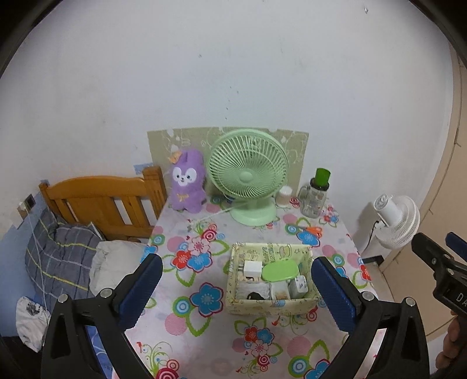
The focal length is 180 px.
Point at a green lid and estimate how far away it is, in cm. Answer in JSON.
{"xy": [323, 174], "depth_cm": 54.0}
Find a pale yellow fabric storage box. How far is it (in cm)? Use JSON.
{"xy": [266, 253], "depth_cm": 43.3}
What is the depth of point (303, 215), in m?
0.652
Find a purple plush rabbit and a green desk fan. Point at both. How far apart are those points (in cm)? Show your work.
Purple plush rabbit: at (188, 171), depth ~ 60.0 cm
Green desk fan: at (247, 163), depth ~ 42.6 cm
Gap across the image ~ 19.0 cm
Depth gap = 60.0 - 42.6 = 17.4 cm
Total distance = sqrt(gap across the image**2 + depth gap**2) = sqrt(19.0**2 + 17.4**2) = 25.8 cm
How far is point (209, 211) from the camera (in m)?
0.667
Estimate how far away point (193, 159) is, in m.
0.605
